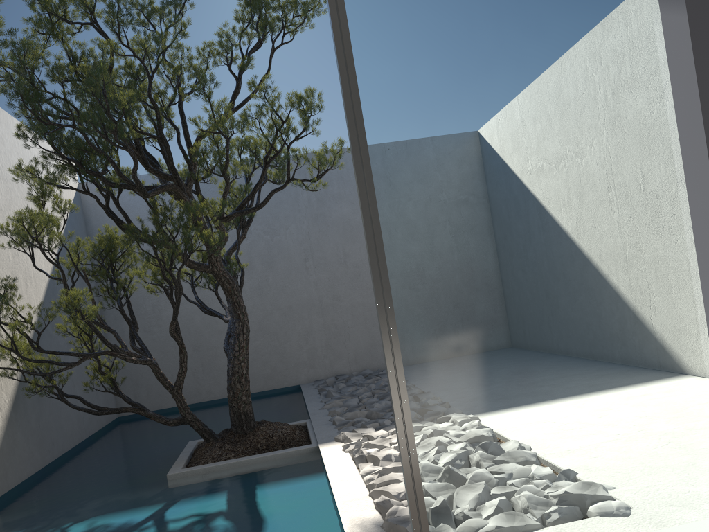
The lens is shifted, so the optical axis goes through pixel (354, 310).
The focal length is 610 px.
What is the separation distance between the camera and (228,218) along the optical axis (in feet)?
12.7

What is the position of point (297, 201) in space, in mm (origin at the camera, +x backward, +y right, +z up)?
(-7404, -691, 1312)

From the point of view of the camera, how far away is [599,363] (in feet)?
5.47

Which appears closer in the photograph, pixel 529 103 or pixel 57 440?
pixel 529 103

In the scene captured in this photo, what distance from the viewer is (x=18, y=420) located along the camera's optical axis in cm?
456

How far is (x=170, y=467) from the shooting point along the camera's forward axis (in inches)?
171

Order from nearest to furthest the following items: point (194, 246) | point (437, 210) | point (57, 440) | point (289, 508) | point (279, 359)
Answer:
point (437, 210) < point (289, 508) < point (194, 246) < point (57, 440) < point (279, 359)

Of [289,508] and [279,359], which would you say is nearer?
[289,508]

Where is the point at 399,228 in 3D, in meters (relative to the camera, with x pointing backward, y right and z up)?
(-1.60, 0.12, 0.21)

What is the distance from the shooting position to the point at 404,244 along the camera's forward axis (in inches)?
63.0

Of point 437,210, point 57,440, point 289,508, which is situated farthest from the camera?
point 57,440

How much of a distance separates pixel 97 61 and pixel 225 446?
99.6 inches

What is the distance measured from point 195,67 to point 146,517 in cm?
275

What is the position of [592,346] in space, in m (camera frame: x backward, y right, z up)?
(-1.66, 0.65, -0.10)

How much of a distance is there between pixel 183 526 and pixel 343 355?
14.8 ft

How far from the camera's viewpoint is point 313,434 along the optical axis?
4493mm

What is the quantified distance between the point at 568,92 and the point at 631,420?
35.8 inches

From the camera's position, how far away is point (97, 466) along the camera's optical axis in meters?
4.80

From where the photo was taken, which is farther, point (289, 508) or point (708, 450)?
point (289, 508)

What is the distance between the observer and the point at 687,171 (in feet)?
5.46

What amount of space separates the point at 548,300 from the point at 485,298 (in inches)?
6.9

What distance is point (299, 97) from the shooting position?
3.60m

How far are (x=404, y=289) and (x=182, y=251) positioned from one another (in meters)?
2.64
